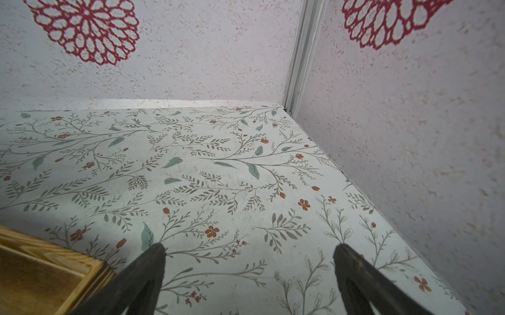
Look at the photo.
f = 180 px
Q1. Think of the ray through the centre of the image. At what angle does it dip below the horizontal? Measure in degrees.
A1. 38

